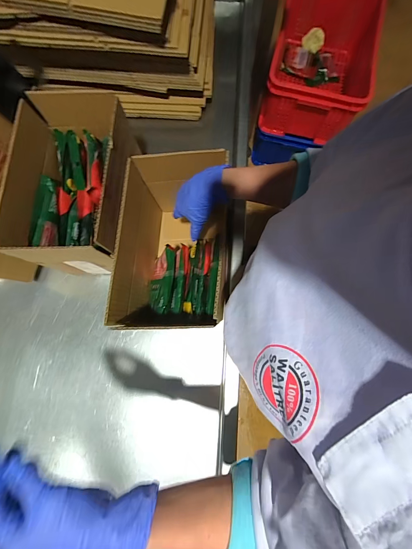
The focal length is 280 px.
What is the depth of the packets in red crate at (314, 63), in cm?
121.8
